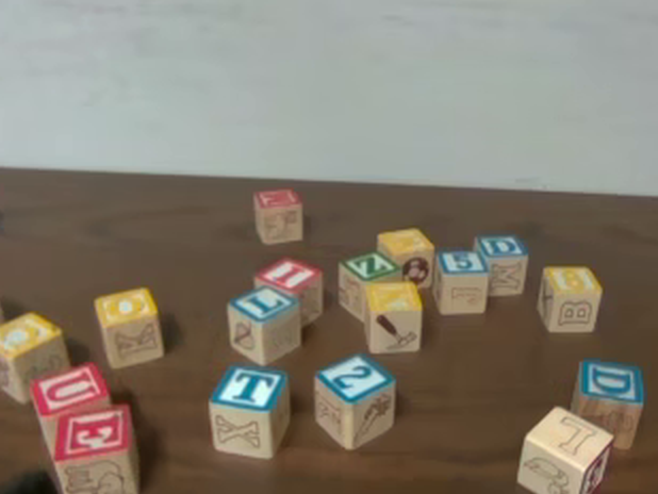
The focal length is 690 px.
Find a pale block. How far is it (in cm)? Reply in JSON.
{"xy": [567, 448], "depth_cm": 30.4}
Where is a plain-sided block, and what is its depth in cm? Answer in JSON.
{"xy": [250, 401], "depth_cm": 31.9}
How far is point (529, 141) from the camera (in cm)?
60.8
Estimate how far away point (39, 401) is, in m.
0.312
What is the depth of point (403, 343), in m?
0.407
